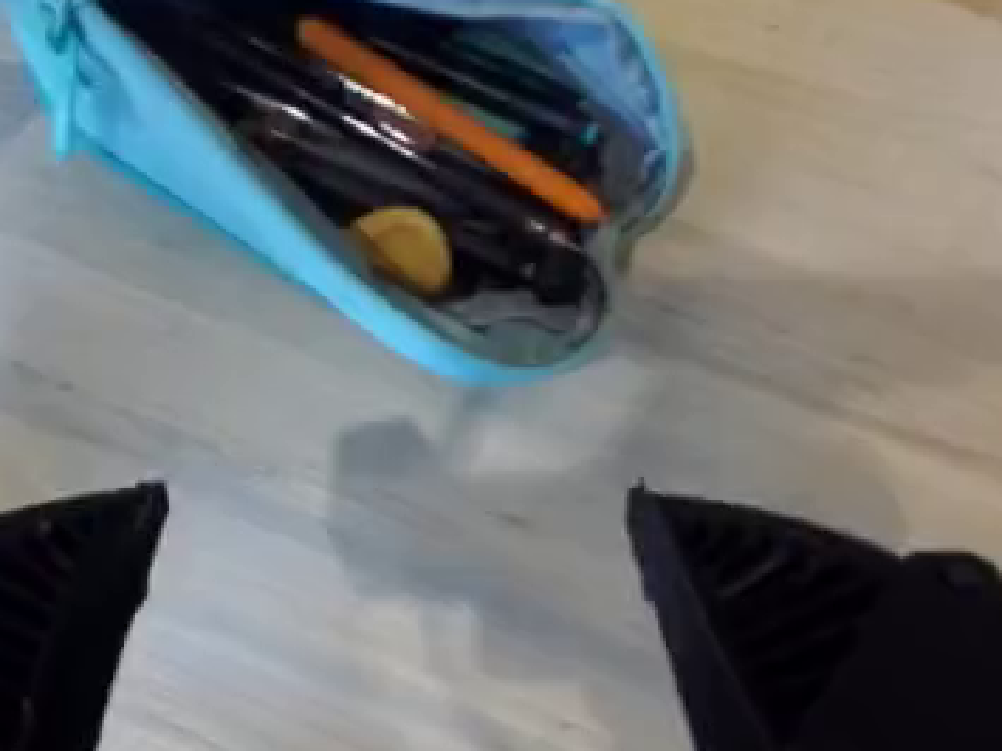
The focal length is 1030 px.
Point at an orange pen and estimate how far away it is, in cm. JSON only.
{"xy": [444, 117], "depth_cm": 32.4}
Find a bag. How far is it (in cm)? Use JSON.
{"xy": [348, 151], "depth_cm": 33.7}
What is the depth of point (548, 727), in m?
0.378
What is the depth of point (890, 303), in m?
0.342
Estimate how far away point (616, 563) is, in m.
0.368
